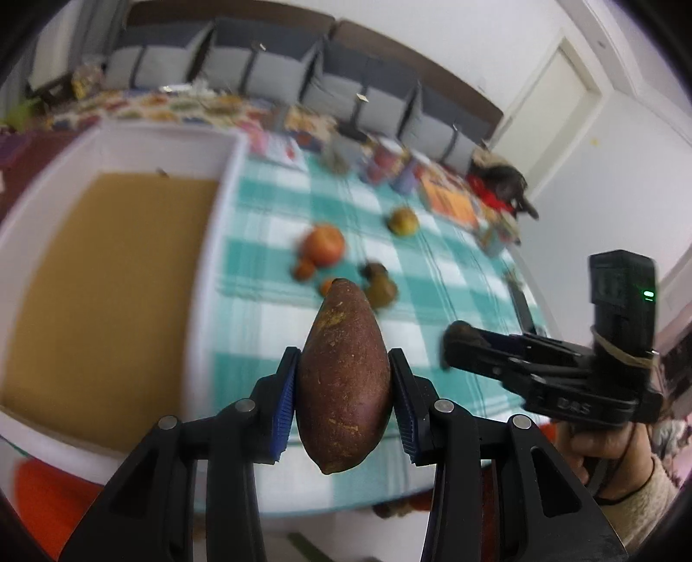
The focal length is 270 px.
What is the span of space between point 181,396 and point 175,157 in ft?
1.27

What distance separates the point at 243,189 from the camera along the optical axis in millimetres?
443

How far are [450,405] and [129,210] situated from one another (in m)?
0.46

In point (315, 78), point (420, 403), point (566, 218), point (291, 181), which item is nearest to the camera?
point (420, 403)

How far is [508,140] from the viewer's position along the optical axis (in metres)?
1.74

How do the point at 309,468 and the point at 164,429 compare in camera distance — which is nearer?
the point at 164,429

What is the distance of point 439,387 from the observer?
1.137ft

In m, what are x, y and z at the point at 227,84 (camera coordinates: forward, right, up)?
(0.911, -0.546, 0.954)

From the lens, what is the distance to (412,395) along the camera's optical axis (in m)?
0.09

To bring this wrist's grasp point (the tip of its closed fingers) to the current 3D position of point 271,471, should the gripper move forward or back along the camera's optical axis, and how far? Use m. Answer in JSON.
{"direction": "forward", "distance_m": 0.076}

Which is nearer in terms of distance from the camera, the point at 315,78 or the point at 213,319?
the point at 213,319

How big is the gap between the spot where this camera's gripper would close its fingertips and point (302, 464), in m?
0.18

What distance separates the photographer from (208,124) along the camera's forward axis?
0.70m

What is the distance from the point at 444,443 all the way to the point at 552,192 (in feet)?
8.91

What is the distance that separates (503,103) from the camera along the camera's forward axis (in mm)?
1353

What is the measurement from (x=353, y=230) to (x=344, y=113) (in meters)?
1.01

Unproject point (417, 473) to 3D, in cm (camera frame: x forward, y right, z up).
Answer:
(25.4, 9.0, -22.6)

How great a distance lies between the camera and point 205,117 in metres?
0.73

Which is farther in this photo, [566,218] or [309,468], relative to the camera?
[566,218]

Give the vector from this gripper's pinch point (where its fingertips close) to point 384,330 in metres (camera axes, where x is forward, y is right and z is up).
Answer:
(0.243, 0.060, -0.028)

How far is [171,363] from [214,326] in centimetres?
6.9

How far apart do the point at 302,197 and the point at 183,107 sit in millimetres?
787

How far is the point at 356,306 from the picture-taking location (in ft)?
0.39

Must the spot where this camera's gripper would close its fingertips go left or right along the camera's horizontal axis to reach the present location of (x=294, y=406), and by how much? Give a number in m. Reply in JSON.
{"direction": "left", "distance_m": 0.019}

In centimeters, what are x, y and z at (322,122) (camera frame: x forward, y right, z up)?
(106.0, -9.2, 75.3)

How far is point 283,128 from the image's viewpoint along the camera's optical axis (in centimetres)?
86.4

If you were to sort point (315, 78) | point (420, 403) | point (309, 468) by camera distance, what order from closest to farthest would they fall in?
1. point (420, 403)
2. point (309, 468)
3. point (315, 78)
